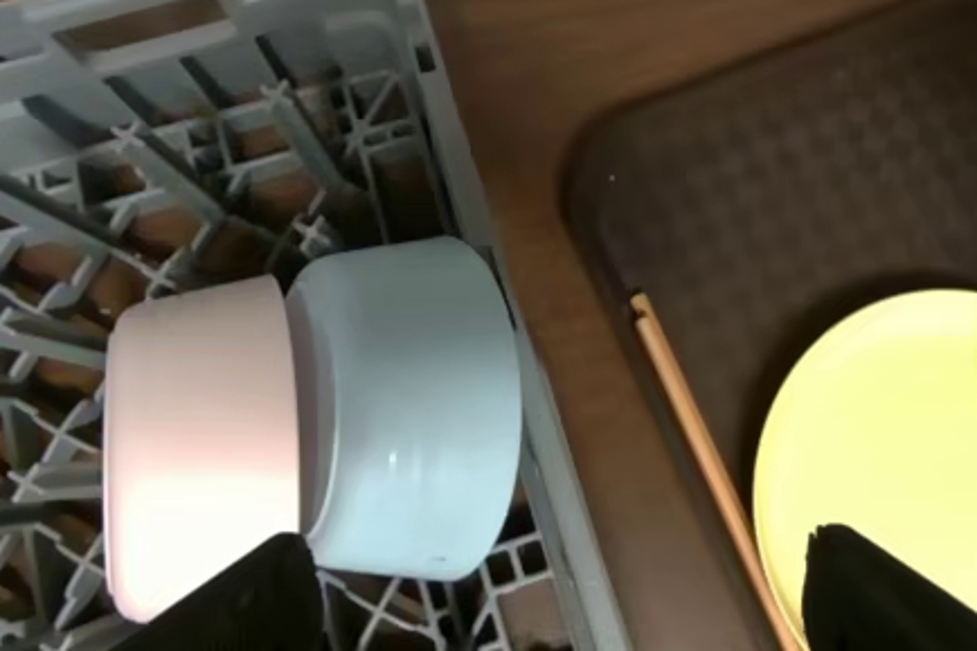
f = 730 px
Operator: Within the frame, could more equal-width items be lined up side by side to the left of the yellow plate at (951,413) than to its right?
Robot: yes
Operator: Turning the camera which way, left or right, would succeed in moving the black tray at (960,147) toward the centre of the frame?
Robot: right
